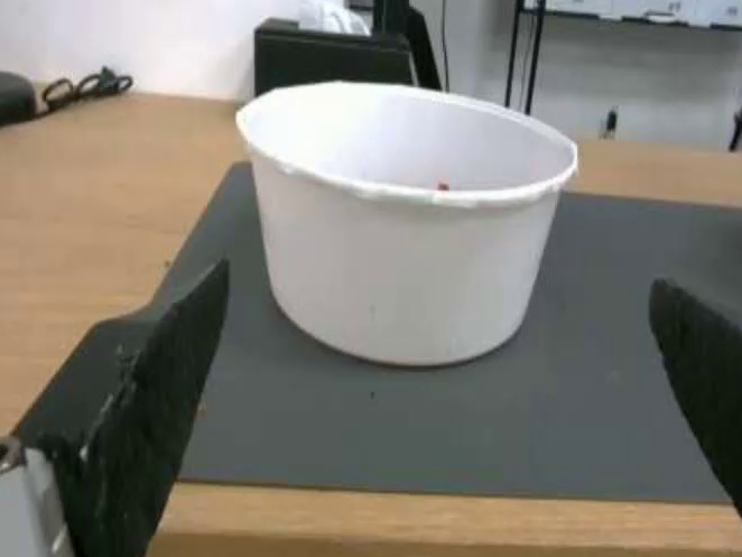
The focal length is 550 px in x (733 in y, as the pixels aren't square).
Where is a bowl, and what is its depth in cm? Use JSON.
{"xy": [407, 225], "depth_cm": 29.8}
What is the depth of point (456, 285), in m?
0.325
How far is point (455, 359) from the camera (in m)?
0.358
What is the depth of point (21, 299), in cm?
37.3
